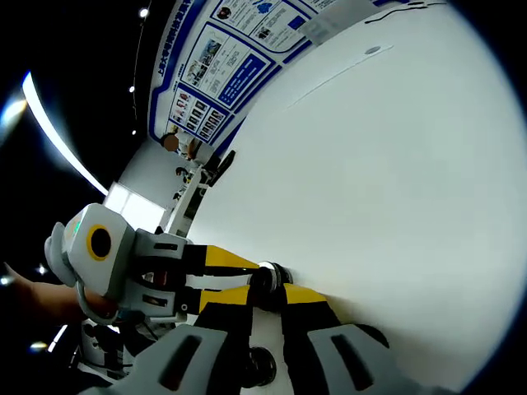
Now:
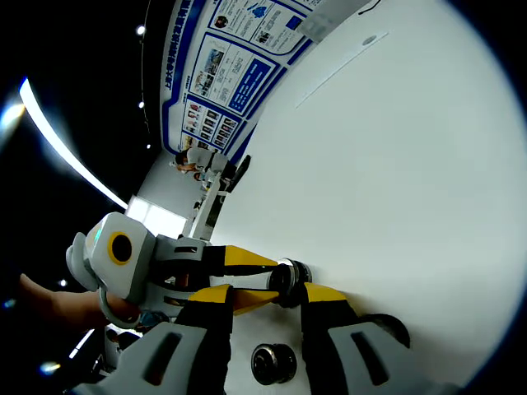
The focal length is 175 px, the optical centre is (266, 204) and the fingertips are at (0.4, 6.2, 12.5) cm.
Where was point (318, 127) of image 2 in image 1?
[310, 131]
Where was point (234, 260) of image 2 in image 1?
[215, 261]
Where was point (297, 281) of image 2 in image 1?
[279, 285]
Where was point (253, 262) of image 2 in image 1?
[234, 264]
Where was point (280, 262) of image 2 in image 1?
[261, 265]
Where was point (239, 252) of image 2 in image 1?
[220, 252]
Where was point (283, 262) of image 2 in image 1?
[264, 266]
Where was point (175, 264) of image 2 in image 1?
[154, 261]
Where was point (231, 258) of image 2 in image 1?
[212, 259]
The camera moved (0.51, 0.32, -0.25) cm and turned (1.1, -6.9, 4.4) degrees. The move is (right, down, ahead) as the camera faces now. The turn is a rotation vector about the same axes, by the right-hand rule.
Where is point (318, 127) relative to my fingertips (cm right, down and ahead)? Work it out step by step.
Same point in image 1: (310, 131)
Lens distortion: small
Corrected for the turn = (310, 131) rotated by (-1.1, 6.9, -4.4) degrees = (327, 128)
Disparity in x = 327 - 318 = 9 px, too small to triangulate
Estimated depth ~ 23.4 cm
Right of the camera ~ 7.6 cm
Down from the camera ~ -11.4 cm
From the fingertips = (right, down, depth) - fingertips = (7.6, -11.4, 23.4) - (0.4, 6.2, 12.5) = (7.2, -17.6, 10.9) cm
Between the fingers? no
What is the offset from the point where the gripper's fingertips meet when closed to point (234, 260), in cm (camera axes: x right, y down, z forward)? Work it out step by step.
Same point in image 1: (215, 261)
Lens distortion: small
Corrected for the turn = (215, 261) rotated by (-1.1, 6.9, -4.4) degrees = (241, 266)
Disparity in x = 241 - 234 = 7 px, too small to triangulate
Estimated depth ~ 14.3 cm
Right of the camera ~ -2.8 cm
Down from the camera ~ 4.8 cm
From the fingertips = (right, down, depth) - fingertips = (-2.8, 4.8, 14.3) - (0.4, 6.2, 12.5) = (-3.2, -1.4, 1.8) cm
Between the fingers? no
